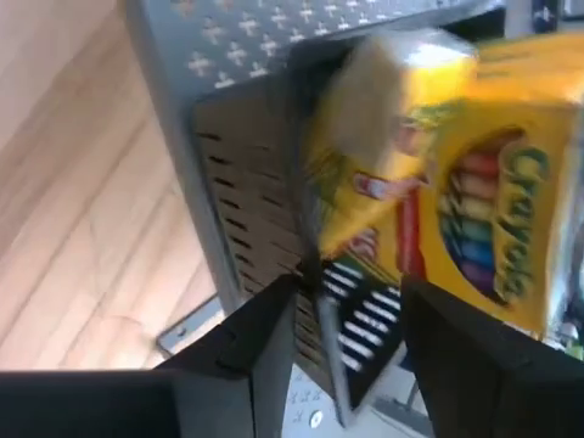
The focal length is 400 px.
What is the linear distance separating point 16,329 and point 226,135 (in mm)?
195

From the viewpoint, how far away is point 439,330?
0.256ft

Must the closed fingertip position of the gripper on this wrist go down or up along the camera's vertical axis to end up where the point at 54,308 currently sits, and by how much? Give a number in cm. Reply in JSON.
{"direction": "down", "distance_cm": 3.3}

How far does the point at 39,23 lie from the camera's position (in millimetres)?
206

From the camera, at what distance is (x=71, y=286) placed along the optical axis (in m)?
0.24

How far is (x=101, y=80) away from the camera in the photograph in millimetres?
232

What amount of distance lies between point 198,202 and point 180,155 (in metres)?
0.02

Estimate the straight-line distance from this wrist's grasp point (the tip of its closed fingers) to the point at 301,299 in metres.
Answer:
0.02

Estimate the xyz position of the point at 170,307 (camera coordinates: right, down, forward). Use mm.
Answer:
(-89, 65, 297)

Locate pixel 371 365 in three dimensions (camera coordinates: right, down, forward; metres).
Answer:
(0.029, 0.054, 0.143)

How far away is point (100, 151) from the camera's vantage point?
0.24m

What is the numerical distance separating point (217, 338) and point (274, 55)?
10.9cm

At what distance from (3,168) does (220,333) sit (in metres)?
0.20

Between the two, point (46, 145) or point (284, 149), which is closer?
point (284, 149)

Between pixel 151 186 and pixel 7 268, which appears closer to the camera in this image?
pixel 7 268

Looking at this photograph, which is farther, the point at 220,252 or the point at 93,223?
the point at 93,223

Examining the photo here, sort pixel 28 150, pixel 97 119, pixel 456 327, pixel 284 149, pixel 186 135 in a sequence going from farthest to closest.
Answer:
1. pixel 97 119
2. pixel 28 150
3. pixel 186 135
4. pixel 284 149
5. pixel 456 327

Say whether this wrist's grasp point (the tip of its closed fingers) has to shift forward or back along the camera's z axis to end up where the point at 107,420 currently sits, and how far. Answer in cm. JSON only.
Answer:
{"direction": "back", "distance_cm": 7.1}

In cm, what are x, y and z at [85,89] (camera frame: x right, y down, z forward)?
(-11.4, -7.2, 22.7)

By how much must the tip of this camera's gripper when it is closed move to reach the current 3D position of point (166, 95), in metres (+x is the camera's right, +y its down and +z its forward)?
(-0.054, -0.055, 0.010)

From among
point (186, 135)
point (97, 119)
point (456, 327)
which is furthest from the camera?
point (97, 119)

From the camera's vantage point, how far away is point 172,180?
0.909 feet

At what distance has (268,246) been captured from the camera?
11.9 centimetres

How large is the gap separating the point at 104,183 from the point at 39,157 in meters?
0.04

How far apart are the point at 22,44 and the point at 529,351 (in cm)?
24.6

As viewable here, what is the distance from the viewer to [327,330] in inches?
4.41

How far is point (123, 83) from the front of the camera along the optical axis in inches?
9.48
